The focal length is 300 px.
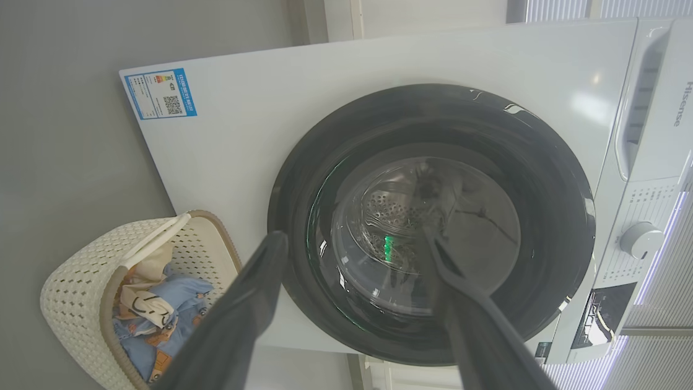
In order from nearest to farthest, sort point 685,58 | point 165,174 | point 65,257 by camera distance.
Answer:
point 685,58, point 65,257, point 165,174

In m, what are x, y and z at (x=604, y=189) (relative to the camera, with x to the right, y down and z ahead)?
(0.361, -0.008, 0.403)

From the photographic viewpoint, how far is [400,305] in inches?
21.96

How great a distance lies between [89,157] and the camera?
1.456 ft

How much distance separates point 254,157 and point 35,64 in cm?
28.3

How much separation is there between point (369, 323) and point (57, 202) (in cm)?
49.3

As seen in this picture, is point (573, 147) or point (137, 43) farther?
point (137, 43)

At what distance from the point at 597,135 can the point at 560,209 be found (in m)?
0.107

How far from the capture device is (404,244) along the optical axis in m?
0.535

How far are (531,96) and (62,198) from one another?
61.9 cm

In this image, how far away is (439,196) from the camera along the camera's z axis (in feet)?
1.585

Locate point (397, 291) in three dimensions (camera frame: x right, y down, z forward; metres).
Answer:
(0.096, 0.180, 0.558)

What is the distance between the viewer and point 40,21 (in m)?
0.383

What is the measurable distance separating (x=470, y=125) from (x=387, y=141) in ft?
0.346

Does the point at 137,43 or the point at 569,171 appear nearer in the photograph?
the point at 569,171

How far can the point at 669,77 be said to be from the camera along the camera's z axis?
340 millimetres

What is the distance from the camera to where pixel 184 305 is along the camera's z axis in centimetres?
45.8

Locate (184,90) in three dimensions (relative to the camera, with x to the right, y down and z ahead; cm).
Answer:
(-22.6, -14.6, 43.7)

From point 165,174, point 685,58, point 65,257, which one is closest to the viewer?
point 685,58

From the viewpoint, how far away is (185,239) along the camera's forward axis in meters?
0.485

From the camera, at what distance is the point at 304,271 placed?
1.597 ft

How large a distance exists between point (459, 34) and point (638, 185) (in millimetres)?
328

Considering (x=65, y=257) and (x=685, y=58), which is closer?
(x=685, y=58)
